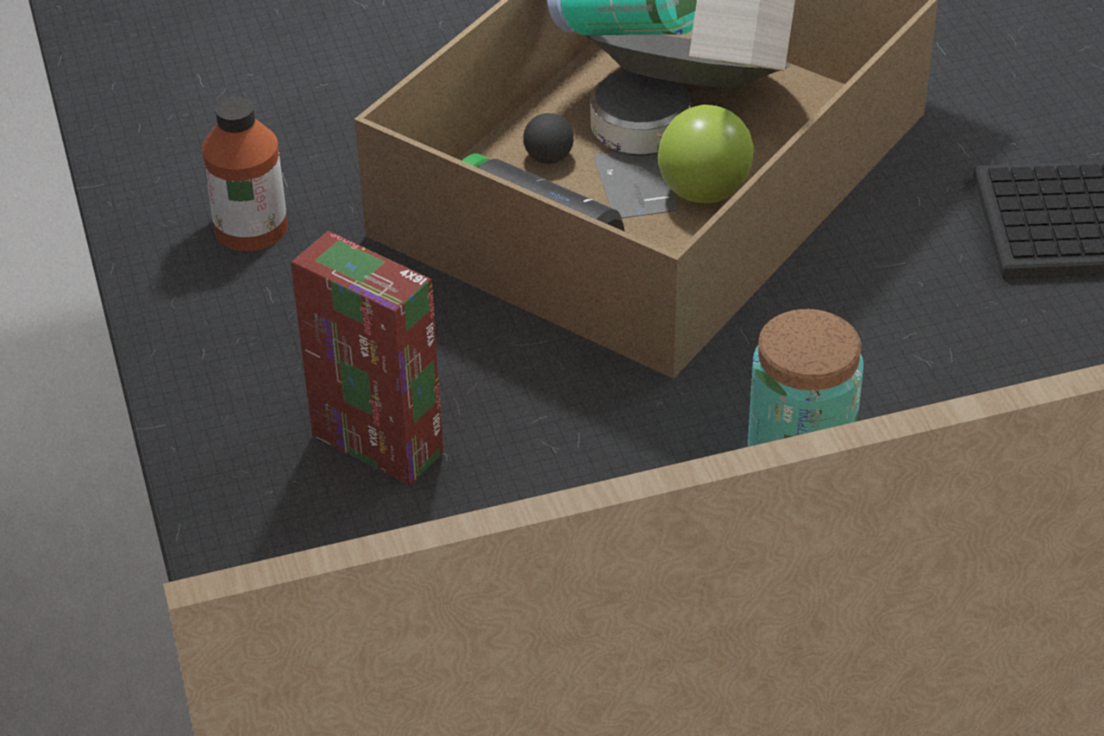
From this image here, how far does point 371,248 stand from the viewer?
1838 mm

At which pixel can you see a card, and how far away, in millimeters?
(634, 184), 1887 millimeters

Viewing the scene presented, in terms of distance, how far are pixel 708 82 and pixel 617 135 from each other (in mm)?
90

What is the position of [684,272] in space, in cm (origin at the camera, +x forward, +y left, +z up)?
(165.9, -9.7, 7.0)

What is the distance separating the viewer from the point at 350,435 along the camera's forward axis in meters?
1.651

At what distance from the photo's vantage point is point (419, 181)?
1764mm

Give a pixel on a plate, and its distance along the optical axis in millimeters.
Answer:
(675, 65), 1853 millimeters

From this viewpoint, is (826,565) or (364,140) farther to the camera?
(364,140)

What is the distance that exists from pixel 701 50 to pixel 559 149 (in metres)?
0.189

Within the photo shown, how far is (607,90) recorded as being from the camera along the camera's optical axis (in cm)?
192.3

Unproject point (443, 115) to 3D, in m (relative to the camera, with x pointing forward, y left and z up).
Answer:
(1.868, 0.090, 0.209)

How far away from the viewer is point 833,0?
1.935 m

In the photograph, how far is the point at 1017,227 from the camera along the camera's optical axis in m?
1.819

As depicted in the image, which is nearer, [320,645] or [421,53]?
[320,645]

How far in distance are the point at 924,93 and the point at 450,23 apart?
439 mm

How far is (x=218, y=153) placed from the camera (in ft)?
5.843

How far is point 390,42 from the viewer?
204.5cm

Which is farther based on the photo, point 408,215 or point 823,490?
point 408,215

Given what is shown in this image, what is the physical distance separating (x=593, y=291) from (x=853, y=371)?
0.853 ft
